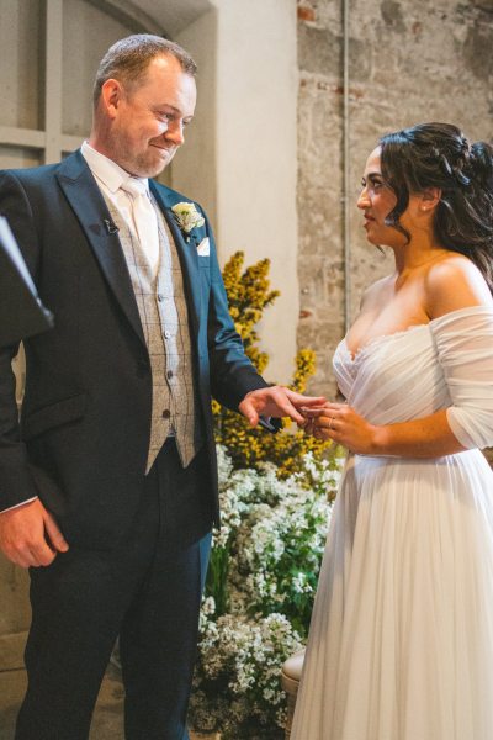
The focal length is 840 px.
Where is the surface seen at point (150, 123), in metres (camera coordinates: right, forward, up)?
(-0.24, 2.12, 0.62)

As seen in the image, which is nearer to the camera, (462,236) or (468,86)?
(462,236)

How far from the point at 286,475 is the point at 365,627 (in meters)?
1.98

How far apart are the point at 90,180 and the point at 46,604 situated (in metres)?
1.04

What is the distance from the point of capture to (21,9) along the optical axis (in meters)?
4.11

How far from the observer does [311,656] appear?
2264 mm

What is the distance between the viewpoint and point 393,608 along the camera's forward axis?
80.0 inches

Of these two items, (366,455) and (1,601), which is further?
(1,601)

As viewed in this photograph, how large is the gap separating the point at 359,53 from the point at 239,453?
7.51 ft

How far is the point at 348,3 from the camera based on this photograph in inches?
177

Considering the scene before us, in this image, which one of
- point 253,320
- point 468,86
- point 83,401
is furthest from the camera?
point 468,86

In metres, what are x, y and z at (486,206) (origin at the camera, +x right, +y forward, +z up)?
(0.63, 2.21, 0.43)

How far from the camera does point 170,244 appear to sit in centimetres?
222

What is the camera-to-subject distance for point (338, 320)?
4.56 m

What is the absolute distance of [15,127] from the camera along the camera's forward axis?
413 centimetres

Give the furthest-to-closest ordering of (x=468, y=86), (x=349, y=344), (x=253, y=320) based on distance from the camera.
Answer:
(x=468, y=86)
(x=253, y=320)
(x=349, y=344)

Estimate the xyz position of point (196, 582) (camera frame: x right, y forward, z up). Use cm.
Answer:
(-13, 220, -56)

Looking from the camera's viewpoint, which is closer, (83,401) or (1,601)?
(83,401)

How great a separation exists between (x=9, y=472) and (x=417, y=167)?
127cm

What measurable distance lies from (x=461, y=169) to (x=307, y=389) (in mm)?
2363

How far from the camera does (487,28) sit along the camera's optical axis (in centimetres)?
501

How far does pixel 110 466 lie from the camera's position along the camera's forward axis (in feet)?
6.55

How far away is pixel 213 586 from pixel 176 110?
198 centimetres
